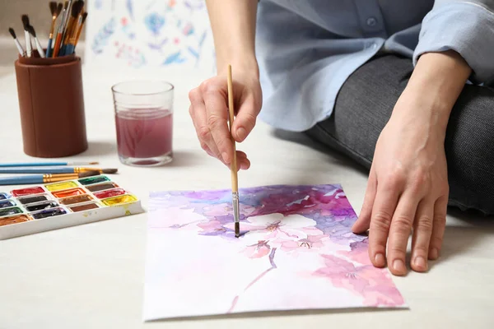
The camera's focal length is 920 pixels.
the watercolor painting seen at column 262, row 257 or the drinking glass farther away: The drinking glass.
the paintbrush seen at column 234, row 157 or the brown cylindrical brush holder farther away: The brown cylindrical brush holder.
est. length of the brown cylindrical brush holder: 12.9 cm.
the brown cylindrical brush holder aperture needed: 8.3 cm.
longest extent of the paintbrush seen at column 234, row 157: 18.2 cm.
